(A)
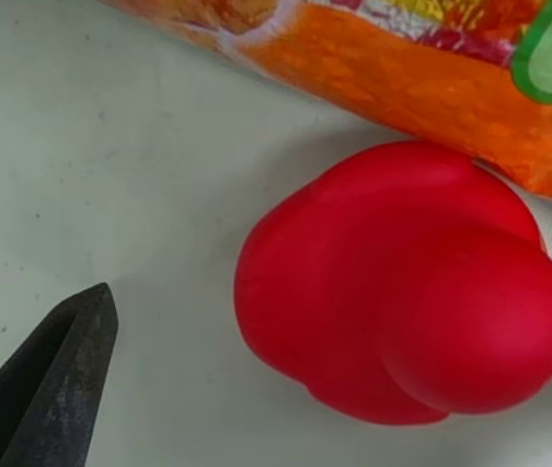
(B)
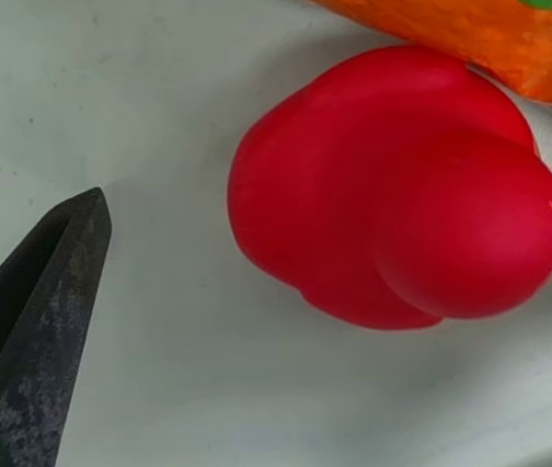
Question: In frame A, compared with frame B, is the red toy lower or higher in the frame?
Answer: lower

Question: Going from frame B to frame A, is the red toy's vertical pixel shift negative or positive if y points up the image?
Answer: negative

